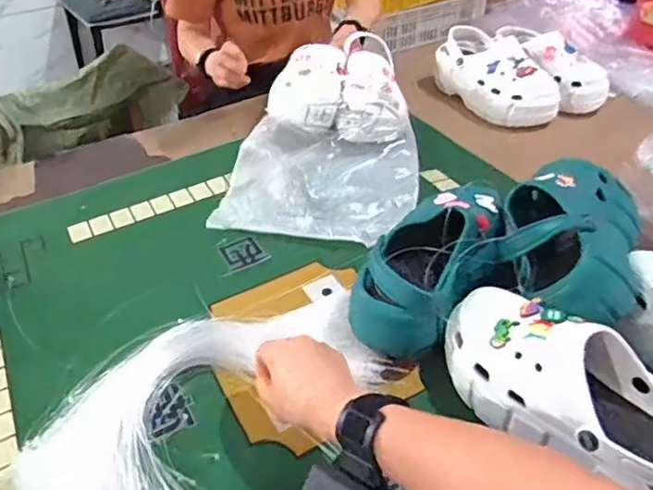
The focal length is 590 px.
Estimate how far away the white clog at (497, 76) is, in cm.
105.1
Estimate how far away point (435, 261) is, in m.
0.61
